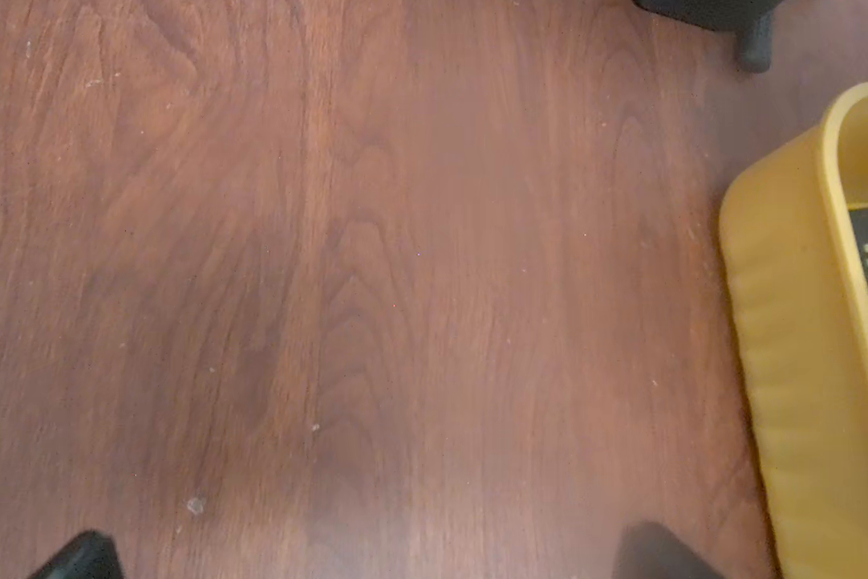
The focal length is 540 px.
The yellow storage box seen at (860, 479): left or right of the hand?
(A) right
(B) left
(A)

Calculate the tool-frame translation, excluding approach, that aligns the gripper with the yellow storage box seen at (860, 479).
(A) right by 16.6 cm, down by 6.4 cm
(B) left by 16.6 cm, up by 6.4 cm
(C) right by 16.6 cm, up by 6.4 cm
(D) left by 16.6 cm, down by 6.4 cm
(A)

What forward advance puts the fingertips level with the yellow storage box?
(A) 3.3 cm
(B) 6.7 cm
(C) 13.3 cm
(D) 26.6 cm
(B)

